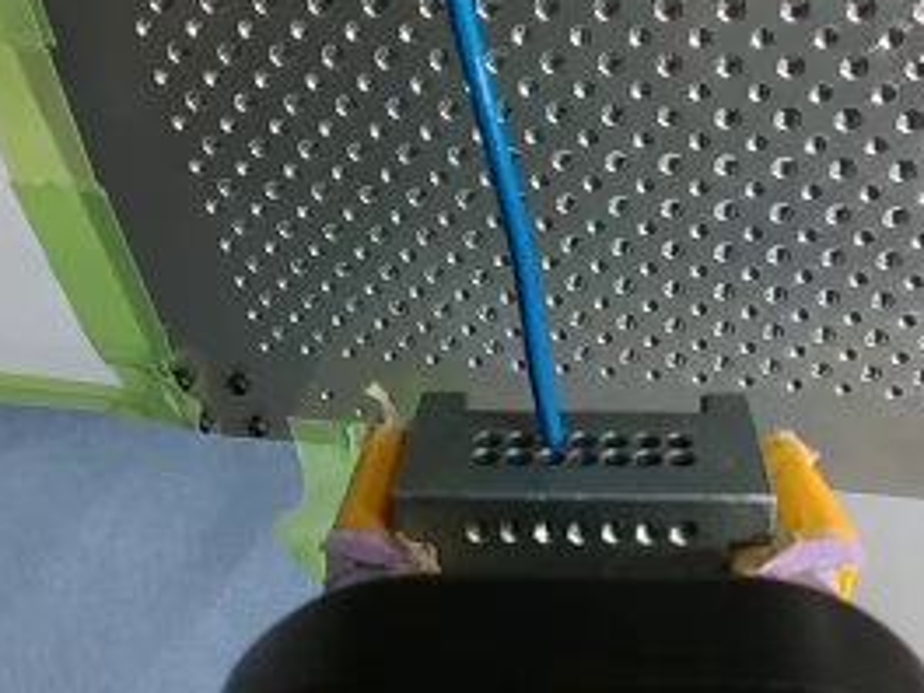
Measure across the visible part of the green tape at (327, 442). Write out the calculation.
Actual size ≈ 7.2 cm
Edge pixels: (308, 570), (329, 421)
Apparent size = sqrt((329 - 308)^2 + (570 - 421)^2) = 150 px
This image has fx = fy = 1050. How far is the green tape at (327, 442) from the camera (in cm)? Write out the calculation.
Depth = focal length * actual size / apparent size = 1050 * 7.2 / 150 = 50.4 cm
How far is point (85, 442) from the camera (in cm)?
66.8
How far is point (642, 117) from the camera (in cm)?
37.0
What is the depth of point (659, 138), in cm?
37.4
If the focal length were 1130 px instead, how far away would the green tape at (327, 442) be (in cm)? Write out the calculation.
Depth = focal length * actual size / apparent size = 1130 * 7.2 / 150 = 54.2 cm
